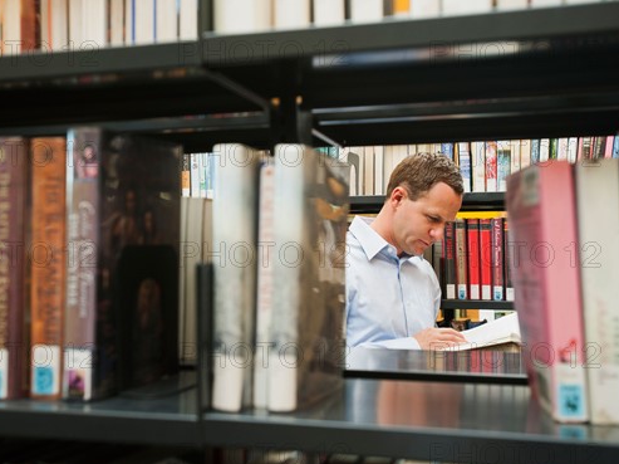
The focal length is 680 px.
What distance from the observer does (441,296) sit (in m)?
3.11

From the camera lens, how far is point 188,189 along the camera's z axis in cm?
333

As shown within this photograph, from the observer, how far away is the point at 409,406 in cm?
84

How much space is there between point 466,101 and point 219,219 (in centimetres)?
45

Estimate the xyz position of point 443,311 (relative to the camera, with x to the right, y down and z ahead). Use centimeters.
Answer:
(64, 38, 326)

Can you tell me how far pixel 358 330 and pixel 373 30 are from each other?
1885 mm

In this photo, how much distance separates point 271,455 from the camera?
955 millimetres

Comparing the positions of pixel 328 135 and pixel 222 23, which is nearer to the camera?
pixel 222 23

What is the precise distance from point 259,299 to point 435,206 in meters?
1.88

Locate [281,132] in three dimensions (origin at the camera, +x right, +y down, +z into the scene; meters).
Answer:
(-0.04, -0.15, 1.02)

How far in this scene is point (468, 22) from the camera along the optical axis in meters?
0.70

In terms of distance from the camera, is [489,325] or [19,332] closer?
[19,332]

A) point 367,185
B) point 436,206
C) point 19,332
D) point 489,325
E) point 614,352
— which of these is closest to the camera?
point 614,352

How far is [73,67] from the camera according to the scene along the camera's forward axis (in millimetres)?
800

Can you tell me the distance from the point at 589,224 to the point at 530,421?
8.9 inches

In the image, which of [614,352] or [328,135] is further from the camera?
[328,135]

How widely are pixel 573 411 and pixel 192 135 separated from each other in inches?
28.7

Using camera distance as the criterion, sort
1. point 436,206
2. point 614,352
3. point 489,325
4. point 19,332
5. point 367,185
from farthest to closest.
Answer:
point 367,185
point 436,206
point 489,325
point 19,332
point 614,352

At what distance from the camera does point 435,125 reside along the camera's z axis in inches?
43.1

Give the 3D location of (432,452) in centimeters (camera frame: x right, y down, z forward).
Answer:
(13, 23, 71)

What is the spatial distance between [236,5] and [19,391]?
55 cm

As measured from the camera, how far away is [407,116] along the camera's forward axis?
41.4 inches

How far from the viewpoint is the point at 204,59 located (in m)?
0.77
